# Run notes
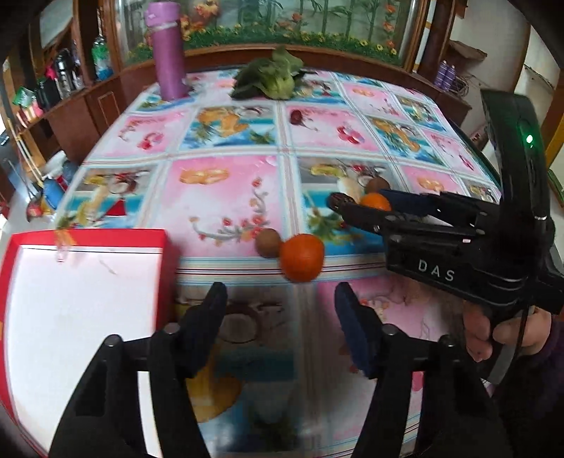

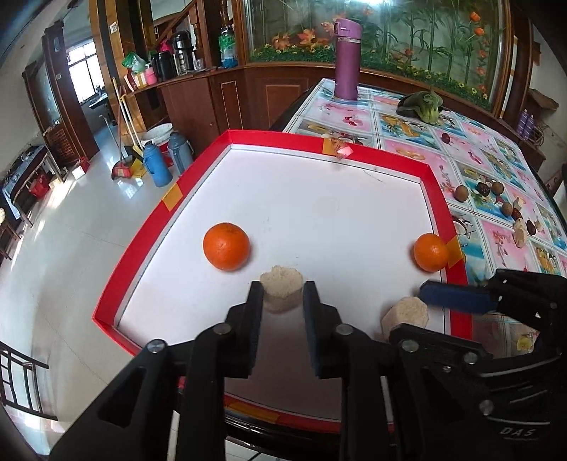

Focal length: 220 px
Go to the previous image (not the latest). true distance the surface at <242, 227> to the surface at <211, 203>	4 cm
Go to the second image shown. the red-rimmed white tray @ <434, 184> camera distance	19 cm
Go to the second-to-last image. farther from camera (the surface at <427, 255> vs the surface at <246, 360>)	the surface at <246, 360>
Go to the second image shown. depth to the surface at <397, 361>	6 cm
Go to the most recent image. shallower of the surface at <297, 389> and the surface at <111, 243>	the surface at <297, 389>
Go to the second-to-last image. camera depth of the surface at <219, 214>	19 cm
